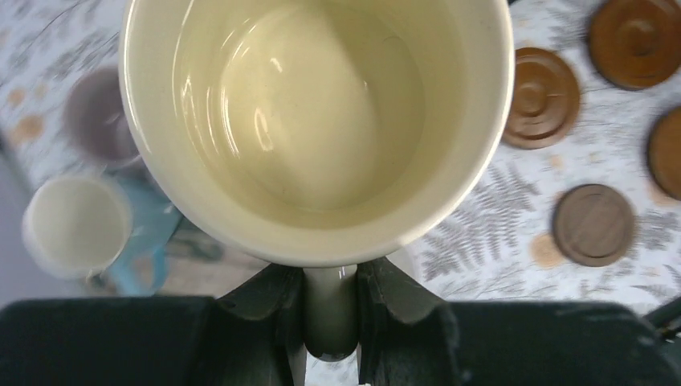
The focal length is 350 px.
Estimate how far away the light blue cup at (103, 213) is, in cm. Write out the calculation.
Physical size ≈ 7.7 cm
Edge pixels: (87, 275), (113, 179)
Size in pixels = √((113 - 87)² + (275 - 179)²) = 99 px
Distance = focal length · physical size / size in pixels = 350 · 7.7 / 99 = 27.2 cm
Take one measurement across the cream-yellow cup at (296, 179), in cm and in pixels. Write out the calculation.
Physical size ≈ 7.5 cm
Edge pixels: (156, 179), (477, 179)
Size in pixels = 477 - 156 = 321 px
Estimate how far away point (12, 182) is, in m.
0.392
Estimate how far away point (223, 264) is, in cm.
38.1
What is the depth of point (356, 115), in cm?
11.1
